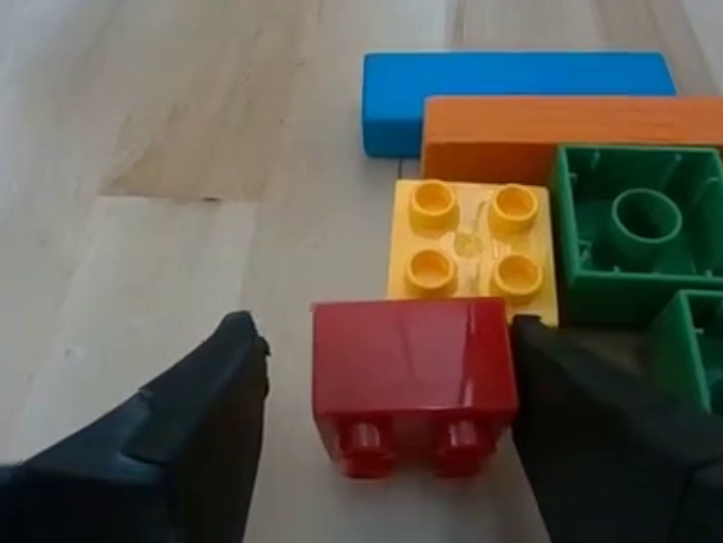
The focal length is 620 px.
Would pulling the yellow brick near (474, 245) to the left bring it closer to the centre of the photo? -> yes
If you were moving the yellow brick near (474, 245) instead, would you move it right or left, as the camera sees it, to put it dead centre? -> left
